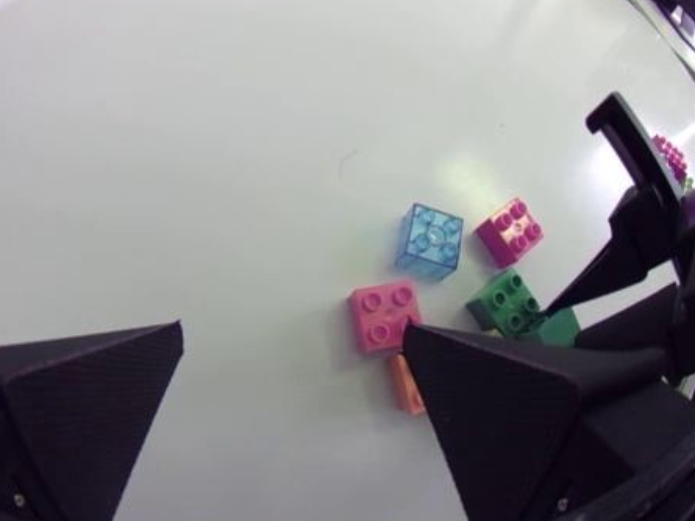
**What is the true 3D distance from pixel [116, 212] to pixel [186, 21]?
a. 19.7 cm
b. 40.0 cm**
a

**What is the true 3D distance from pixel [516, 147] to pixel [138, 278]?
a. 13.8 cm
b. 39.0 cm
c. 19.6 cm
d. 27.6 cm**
d

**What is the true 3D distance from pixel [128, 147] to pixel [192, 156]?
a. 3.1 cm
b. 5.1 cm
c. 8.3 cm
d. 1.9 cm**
b

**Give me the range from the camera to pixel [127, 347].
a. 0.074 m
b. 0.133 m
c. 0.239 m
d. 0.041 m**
a

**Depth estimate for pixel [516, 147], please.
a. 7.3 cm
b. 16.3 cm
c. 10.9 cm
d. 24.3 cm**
d

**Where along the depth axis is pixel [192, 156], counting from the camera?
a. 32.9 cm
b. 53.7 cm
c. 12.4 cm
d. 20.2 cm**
d

